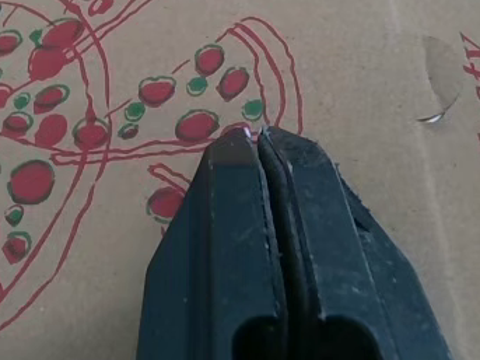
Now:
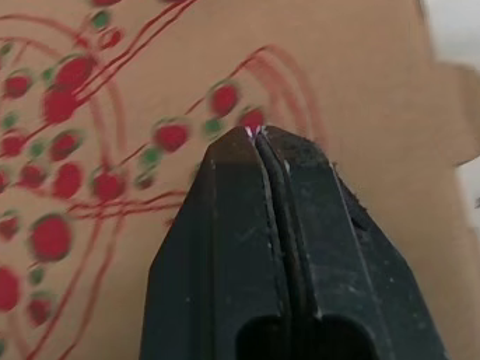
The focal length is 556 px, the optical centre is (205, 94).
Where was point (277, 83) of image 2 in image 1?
[260, 48]
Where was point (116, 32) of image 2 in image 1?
[107, 0]
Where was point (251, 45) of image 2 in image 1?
[236, 15]
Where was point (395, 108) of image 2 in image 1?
[368, 72]
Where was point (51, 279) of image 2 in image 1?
[29, 220]
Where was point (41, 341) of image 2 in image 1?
[16, 277]
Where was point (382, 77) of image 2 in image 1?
[357, 46]
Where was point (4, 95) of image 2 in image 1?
out of view
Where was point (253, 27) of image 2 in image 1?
[240, 0]
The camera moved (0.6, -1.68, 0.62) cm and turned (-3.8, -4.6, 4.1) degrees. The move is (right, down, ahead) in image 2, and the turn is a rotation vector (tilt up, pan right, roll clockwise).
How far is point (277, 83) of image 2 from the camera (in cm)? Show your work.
Match in image 1: (260, 48)
Lens distortion: small
With the camera's turn undone = (260, 48) rotated by (3.8, 4.6, -4.1) degrees = (301, 4)
Parallax in y = 4 − 83 = -79 px
Pixels from centre = 4 − 94 = -90 px
Depth = (focal length × move down − pixels from centre × move ahead) ÷ parallax = (556 × (-1.68) − (-90) × 0.62) ÷ (-79) = (-934.08 − (-55.8)) ÷ (-79) = -878.28 ÷ (-79) = 11.1 cm
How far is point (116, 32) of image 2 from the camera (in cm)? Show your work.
Match in image 1: (107, 0)
Lens distortion: small
With the camera's turn undone = (107, 0) rotated by (3.8, 4.6, -4.1) degrees = (144, -31)
Parallax in y = -31 − 32 = -63 px
Pixels from centre = -31 − 94 = -125 px
Depth = (focal length × move down − pixels from centre × move ahead) ÷ parallax = (556 × (-1.68) − (-125) × 0.62) ÷ (-63) = (-934.08 − (-77.5)) ÷ (-63) = -856.58 ÷ (-63) = 13.6 cm
